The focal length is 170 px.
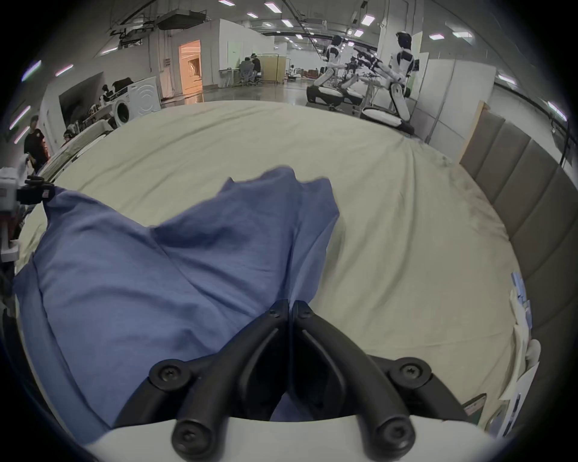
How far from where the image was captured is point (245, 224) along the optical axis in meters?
0.151

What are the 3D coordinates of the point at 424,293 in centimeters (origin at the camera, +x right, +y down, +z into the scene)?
(14.4, 6.6, 13.7)

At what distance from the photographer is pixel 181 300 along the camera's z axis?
4.22 inches

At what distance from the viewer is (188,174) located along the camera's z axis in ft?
0.727

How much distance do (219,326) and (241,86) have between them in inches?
293.86

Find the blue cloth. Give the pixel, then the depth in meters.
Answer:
[141,275], 0.113 meters

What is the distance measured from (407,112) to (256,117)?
2.229m

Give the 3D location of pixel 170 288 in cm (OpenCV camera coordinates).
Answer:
(-9.6, 4.7, 11.2)

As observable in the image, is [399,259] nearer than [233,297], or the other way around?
[233,297]

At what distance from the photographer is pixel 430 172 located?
1.098 ft

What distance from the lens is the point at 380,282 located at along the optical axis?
5.63 inches

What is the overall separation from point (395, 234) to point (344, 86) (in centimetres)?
496.5

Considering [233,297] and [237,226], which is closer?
[233,297]

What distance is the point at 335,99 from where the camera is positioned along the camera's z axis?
2.634 meters

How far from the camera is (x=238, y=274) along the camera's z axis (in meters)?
0.124

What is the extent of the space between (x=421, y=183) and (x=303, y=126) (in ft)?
1.041

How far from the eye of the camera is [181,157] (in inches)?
10.02

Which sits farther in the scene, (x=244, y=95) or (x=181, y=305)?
(x=244, y=95)
